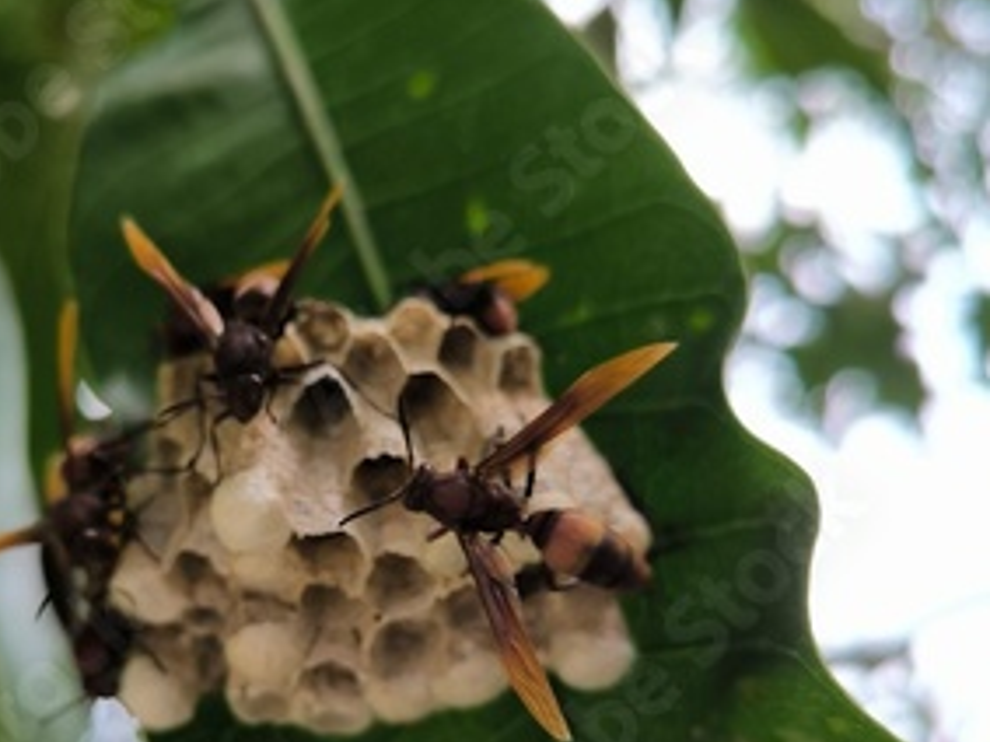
the spot at pixel column 162, row 449 distance from viewpoint = 23.7 centimetres
viewer distance to the black and brown wasp near column 540, row 526 = 21.9 centimetres
lens-to-spot at pixel column 732, row 617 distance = 22.7 centimetres
the spot at pixel column 603, row 274 camera depth = 23.4 centimetres
distance from camera to the spot at pixel column 141, row 323 = 25.0 centimetres
